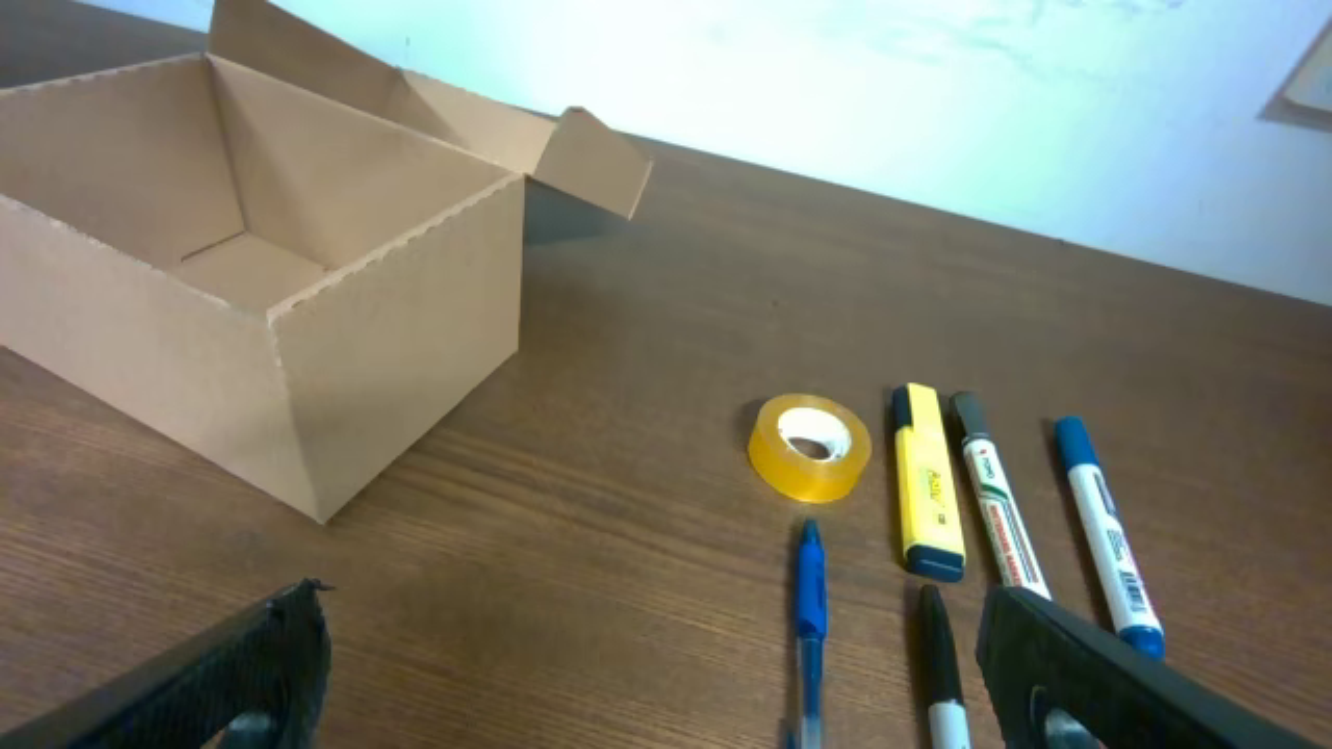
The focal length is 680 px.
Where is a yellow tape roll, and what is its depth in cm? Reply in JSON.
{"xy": [802, 419], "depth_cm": 33.3}
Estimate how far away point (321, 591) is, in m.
0.242
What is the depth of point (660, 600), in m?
0.262
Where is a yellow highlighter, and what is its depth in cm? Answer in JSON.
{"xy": [931, 523], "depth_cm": 29.6}
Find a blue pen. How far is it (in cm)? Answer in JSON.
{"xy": [812, 593], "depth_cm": 26.3}
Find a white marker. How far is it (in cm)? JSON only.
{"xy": [1020, 571], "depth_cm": 28.3}
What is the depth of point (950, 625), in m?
0.264
